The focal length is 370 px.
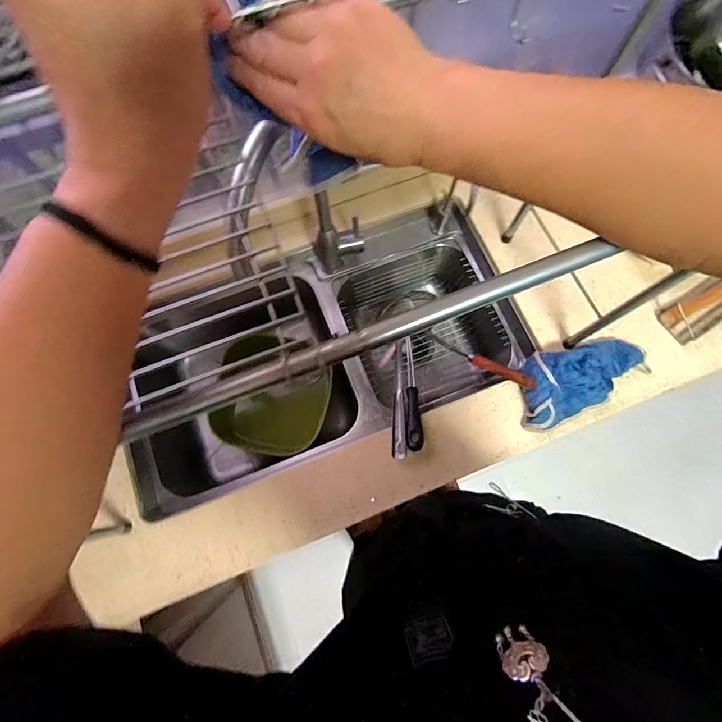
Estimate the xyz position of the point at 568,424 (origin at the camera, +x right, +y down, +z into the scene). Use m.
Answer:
(0.373, 0.114, 0.673)

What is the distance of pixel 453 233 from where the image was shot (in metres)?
0.82

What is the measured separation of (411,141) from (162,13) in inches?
5.81

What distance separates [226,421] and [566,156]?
80.4 cm

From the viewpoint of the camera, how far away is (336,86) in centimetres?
22.6

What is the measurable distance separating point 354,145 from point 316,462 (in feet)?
1.76

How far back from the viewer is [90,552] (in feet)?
1.97

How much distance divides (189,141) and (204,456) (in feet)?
2.71

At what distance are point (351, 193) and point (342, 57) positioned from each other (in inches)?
23.37

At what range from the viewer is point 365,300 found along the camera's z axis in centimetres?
90.3

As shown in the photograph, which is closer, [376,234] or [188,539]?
[188,539]

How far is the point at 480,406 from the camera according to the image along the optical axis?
0.68 metres

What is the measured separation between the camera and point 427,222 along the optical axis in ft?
2.69

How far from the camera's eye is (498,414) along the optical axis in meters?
0.68

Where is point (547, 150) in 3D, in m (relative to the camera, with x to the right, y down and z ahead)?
(0.101, -0.115, 0.204)

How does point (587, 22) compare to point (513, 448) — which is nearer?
point (587, 22)

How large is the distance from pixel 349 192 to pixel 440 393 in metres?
0.49

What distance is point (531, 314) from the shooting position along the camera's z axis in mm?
726

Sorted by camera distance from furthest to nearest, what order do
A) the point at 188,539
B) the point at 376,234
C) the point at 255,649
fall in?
the point at 255,649, the point at 376,234, the point at 188,539

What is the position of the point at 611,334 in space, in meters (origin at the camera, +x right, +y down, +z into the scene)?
(0.484, -0.052, 0.725)

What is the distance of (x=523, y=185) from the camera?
0.724 ft

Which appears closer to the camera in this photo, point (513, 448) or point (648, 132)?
point (648, 132)

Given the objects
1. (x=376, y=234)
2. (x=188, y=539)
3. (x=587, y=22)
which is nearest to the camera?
(x=587, y=22)
